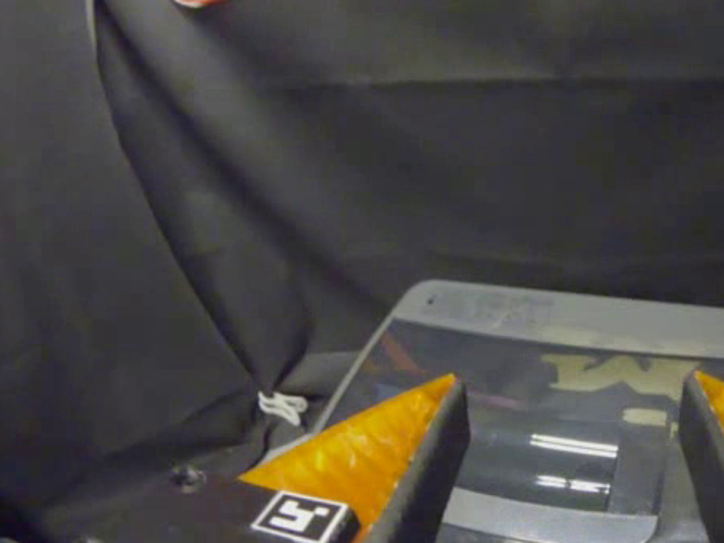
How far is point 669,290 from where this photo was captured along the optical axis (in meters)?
0.70

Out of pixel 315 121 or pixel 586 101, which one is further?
pixel 315 121

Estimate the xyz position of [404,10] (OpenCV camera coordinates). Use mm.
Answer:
(29, -375, 583)

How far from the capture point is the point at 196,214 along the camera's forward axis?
3.317 feet

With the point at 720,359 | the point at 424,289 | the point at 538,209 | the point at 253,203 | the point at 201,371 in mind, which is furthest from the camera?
the point at 201,371

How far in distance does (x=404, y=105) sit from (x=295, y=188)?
0.28m

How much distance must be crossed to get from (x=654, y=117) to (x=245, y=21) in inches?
24.78

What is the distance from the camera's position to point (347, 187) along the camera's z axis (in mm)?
823

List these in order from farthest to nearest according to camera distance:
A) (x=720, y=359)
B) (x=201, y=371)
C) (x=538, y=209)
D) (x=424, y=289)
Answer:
1. (x=201, y=371)
2. (x=538, y=209)
3. (x=424, y=289)
4. (x=720, y=359)

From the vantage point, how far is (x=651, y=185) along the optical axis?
1.952 feet

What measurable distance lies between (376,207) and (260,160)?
22.7 centimetres

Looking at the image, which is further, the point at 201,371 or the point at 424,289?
the point at 201,371

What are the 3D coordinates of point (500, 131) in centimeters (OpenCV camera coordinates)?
(18.0, -21.4, 64.0)

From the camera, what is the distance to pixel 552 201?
679 mm

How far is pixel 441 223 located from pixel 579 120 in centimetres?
29.2

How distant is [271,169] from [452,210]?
327mm

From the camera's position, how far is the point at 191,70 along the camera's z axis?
31.62 inches

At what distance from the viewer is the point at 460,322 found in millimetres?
466

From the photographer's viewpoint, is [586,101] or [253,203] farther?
[253,203]

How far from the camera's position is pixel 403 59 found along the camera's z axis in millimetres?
631

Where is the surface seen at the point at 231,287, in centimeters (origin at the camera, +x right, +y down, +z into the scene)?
(-29.1, 4.9, 109.2)

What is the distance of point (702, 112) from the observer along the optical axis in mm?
495

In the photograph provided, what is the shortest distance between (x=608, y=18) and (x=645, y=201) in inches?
11.67
